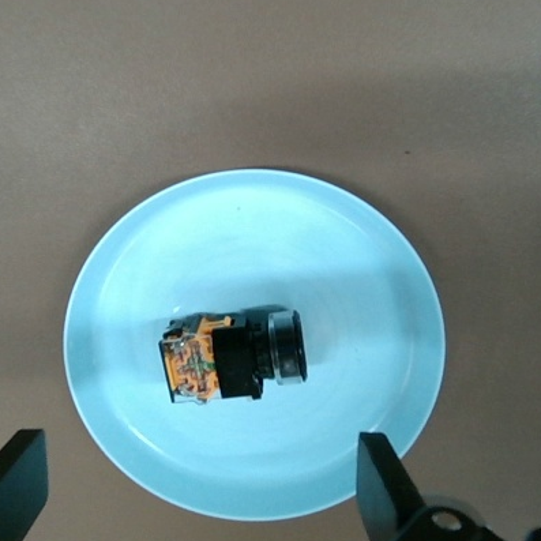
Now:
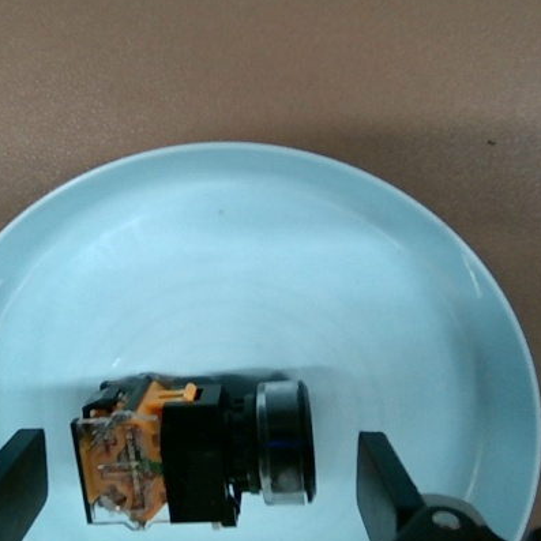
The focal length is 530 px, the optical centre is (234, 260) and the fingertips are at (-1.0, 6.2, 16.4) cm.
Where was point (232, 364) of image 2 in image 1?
[251, 303]
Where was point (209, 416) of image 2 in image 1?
[240, 333]
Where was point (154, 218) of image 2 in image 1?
[196, 216]
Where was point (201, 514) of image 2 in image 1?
[239, 392]
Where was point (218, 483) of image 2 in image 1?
[249, 373]
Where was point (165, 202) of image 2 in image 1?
[203, 205]
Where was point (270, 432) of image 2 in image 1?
[277, 341]
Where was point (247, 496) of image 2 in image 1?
[266, 381]
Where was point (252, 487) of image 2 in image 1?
[269, 374]
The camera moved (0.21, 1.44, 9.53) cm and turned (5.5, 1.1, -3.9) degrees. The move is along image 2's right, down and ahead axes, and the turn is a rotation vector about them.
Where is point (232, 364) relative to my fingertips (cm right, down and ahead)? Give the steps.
Same point in image 1: (251, 303)
Lens distortion: small
With the camera's turn undone = (251, 303) rotated by (-5.5, -1.1, 3.9) degrees = (236, 355)
Disparity in y = 355 − 364 = -9 px, too small to triangulate
Depth ≈ 17.0 cm
Right of the camera = (x − centre x) × depth ÷ focal length = (232 − 234) × 17.0 ÷ 530 = -0.1 cm
Down from the camera = (y − centre y) × depth ÷ focal length = (364 − 260) × 17.0 ÷ 530 = 3.3 cm
Offset = (right, down, depth) − fingertips = (-0.1, 3.3, 17.0) − (-1.0, 6.2, 16.4) = (0.9, -2.9, 0.6) cm
Between the fingers? no
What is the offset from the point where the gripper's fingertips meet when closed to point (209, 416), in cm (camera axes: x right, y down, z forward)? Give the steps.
Same point in image 1: (240, 333)
Lens distortion: small
With the camera's turn undone = (240, 333) rotated by (-5.5, -1.1, 3.9) degrees = (223, 386)
Disparity in y = 386 − 416 = -30 px
Pixels from centre = 386 − 260 = 126 px
Depth = (focal length × move down − pixels from centre × move ahead) ÷ disparity = (530 × 1.44 − 126 × 9.53) ÷ (-30) = (763.2 − 1200.78) ÷ (-30) = -437.58 ÷ (-30) = 14.6 cm
Right of the camera = (x − centre x) × depth ÷ focal length = (209 − 234) × 14.6 ÷ 530 = -0.7 cm
Down from the camera = (y − centre y) × depth ÷ focal length = (416 − 260) × 14.6 ÷ 530 = 4.3 cm
Offset = (right, down, depth) − fingertips = (-0.7, 4.3, 14.6) − (-1.0, 6.2, 16.4) = (0.3, -1.9, -1.8) cm
Between the fingers? no
